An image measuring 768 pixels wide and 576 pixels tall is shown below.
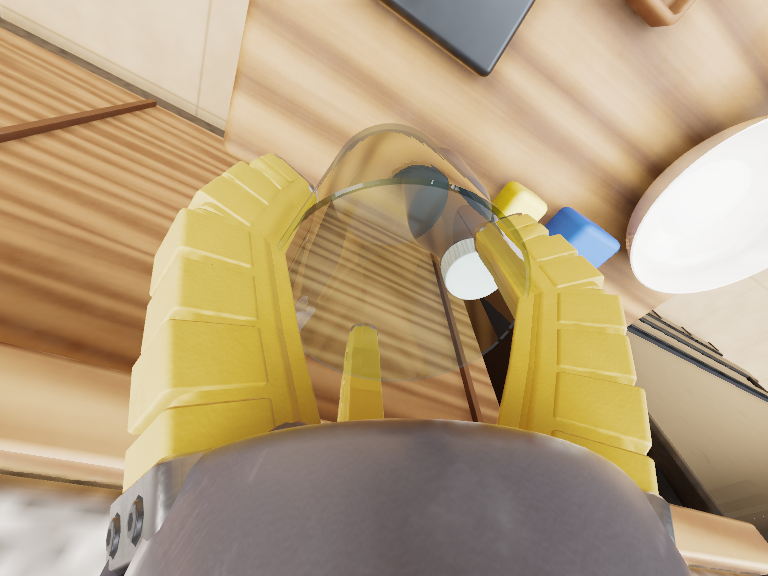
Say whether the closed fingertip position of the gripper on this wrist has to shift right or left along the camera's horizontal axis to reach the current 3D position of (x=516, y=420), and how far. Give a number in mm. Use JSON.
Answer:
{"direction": "right", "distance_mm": 27}

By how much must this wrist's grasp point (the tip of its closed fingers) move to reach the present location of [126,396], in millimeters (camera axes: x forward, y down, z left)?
(32, 74, 147)

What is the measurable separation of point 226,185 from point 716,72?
0.405 meters

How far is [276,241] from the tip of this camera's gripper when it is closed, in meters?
0.065

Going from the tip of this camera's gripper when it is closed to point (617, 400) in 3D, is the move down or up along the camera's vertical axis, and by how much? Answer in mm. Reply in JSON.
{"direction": "down", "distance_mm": 34}

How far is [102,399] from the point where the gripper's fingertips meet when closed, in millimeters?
173

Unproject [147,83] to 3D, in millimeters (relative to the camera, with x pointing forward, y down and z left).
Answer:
(905, -631, 730)

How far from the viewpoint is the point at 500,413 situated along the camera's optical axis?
0.063 meters

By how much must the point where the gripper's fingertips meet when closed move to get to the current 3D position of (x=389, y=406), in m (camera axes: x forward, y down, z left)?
(0.385, 0.222, -0.010)

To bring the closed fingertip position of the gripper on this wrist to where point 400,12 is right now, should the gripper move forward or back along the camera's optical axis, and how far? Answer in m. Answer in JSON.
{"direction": "forward", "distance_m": 0.077}

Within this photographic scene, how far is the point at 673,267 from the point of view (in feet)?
1.164

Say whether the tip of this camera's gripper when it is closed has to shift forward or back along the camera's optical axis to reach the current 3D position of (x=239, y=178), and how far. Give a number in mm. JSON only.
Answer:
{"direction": "back", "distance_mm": 57}

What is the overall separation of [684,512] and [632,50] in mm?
498

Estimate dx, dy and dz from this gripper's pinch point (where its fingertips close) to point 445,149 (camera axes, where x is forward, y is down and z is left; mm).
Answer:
(142, -119, -58)

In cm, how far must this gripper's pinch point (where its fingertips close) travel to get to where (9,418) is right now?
19.3

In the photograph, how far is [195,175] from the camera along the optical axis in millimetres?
724

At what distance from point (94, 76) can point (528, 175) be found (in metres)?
1.191

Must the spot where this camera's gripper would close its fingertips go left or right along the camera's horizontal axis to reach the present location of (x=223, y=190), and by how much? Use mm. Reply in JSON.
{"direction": "left", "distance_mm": 39}

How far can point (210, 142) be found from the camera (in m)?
0.878

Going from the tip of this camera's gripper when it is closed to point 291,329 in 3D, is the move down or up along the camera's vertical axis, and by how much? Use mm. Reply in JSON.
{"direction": "down", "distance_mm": 21}
